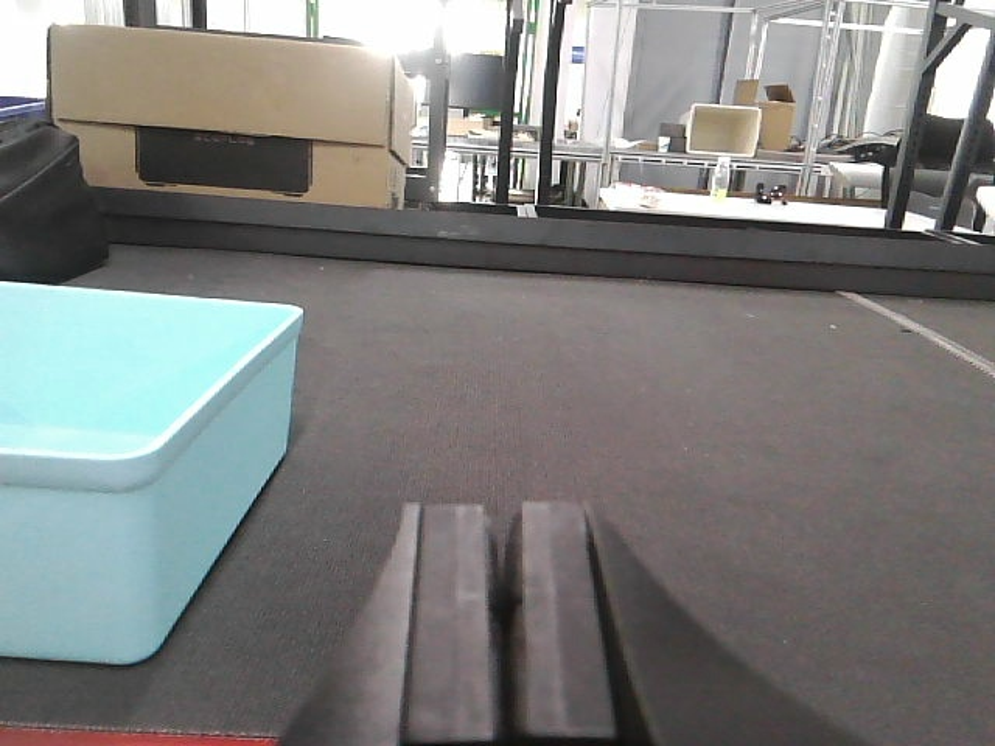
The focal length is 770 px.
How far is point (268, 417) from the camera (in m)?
0.465
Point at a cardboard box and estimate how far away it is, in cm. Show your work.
Location: (218, 115)
Opposite edges: (222, 193), (234, 34)
Size in pixels = √((234 − 222)² + (193 − 34)²) = 159 px
Real size ≈ 20.7 cm
Depth = focal length × real size / size in pixels = 770 × 20.7 / 159 = 100.2 cm
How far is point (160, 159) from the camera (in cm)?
104.3
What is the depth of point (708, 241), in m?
1.144
